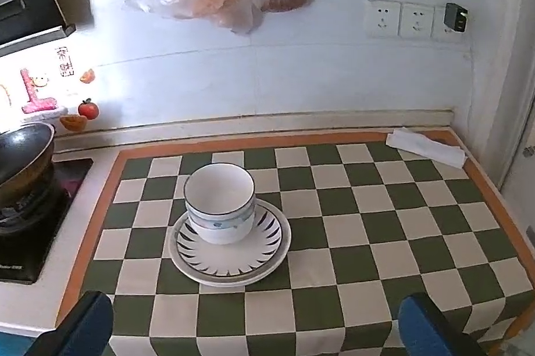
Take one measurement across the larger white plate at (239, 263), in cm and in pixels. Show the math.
Actual size: about 20.1 cm
Opposite edges: (170, 257), (291, 234)
Size in pixels = sqrt((291 - 170)^2 + (257 - 234)^2) = 123 px
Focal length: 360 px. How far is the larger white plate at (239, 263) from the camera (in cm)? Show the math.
Distance = focal length * actual size / size in pixels = 360 * 20.1 / 123 = 58.8 cm
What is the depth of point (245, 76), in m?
0.824
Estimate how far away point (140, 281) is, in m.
0.586
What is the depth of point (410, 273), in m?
0.559
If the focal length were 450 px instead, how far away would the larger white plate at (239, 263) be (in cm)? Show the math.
Distance = focal length * actual size / size in pixels = 450 * 20.1 / 123 = 73.5 cm
